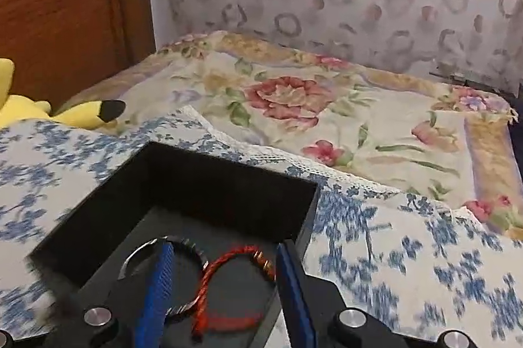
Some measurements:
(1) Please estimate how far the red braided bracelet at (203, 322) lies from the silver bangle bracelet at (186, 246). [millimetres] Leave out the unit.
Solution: 62
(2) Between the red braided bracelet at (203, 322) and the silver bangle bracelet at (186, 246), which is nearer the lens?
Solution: red braided bracelet
